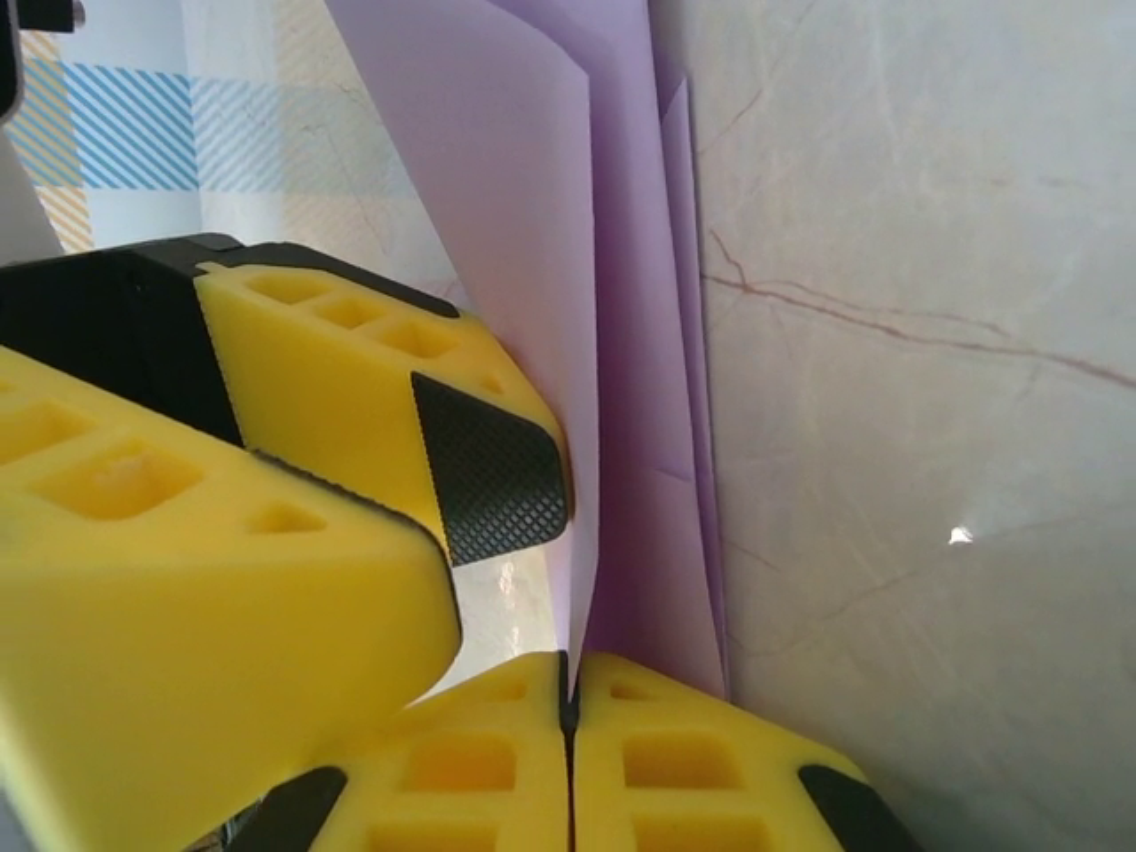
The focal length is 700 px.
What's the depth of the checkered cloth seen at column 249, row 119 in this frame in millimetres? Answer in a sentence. The checkered cloth seen at column 249, row 119 has a depth from the camera of 296 millimetres.
